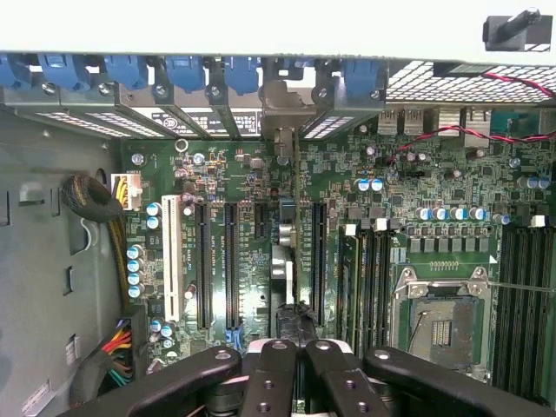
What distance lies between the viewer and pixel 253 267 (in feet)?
0.805

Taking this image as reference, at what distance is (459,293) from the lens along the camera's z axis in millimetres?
254

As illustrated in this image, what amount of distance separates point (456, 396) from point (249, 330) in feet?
0.600

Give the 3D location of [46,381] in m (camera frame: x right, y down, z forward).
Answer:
(-0.111, 0.082, 0.163)

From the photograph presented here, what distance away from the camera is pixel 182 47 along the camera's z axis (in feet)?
0.282

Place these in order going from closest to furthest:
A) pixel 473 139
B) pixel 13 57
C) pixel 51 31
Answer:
pixel 51 31
pixel 13 57
pixel 473 139

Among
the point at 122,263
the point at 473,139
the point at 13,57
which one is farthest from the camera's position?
the point at 122,263

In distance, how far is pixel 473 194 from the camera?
0.249 meters

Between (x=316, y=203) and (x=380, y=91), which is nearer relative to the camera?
(x=380, y=91)

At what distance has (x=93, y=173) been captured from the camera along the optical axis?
0.680ft

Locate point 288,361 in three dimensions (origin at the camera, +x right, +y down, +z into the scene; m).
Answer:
(0.003, 0.043, 0.098)

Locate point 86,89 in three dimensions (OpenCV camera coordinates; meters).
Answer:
(-0.070, -0.045, 0.124)

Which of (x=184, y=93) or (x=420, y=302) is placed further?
(x=420, y=302)

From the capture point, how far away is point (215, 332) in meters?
0.247

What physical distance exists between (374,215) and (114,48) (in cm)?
19.6

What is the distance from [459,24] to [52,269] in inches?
7.67

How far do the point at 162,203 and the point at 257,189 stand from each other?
0.212 feet

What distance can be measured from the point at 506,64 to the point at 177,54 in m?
0.090

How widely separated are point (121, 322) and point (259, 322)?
0.305 ft

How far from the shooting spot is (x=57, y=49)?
85 millimetres

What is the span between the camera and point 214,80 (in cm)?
12.5

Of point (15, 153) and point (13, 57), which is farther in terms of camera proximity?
point (15, 153)

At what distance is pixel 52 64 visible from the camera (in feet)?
0.369
